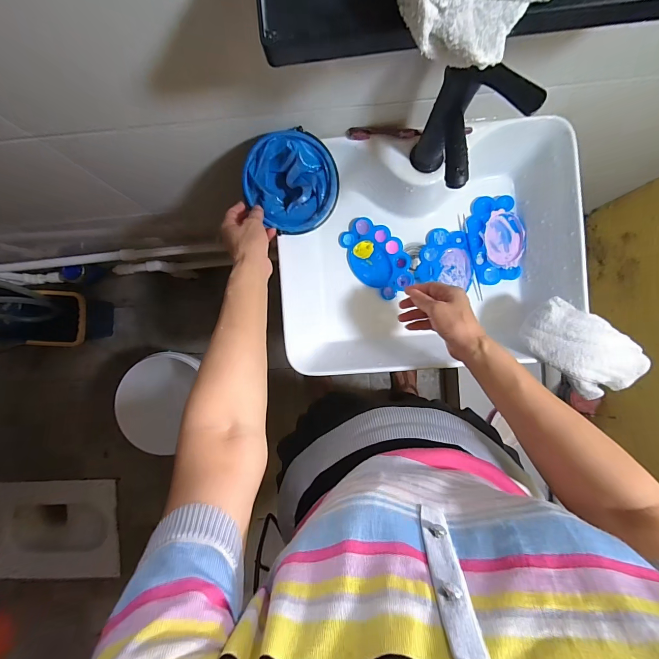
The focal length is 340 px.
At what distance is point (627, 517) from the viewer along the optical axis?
287 mm

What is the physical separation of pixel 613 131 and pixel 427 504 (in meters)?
0.993

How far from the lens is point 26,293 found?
118.2 centimetres

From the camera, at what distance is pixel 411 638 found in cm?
17.5

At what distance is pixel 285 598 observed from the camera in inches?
7.84

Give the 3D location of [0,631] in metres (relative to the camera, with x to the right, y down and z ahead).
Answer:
(-1.346, 1.236, 1.376)

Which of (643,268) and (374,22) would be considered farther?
(643,268)

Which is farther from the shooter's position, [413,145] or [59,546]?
[59,546]

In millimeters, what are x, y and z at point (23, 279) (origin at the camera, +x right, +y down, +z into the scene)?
(-1026, -166, 1129)

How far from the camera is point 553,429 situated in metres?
0.347

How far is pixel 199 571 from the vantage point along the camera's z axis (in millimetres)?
205

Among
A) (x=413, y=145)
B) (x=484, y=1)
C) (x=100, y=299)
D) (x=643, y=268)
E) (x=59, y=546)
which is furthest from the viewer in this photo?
(x=59, y=546)

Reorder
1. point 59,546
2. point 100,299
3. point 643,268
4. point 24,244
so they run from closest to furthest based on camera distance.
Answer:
point 643,268
point 24,244
point 100,299
point 59,546

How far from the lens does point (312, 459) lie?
43.7 cm

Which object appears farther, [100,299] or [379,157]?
[100,299]

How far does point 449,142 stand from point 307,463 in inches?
17.07

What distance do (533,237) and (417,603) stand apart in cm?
58.0

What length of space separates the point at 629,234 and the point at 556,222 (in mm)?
532

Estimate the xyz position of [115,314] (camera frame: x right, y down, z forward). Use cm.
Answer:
(-89.5, -6.3, 140.6)

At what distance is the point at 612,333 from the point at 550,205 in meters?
0.223

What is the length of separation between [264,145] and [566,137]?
45.6 centimetres

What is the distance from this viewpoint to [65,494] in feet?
5.004

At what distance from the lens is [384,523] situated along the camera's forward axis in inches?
9.58
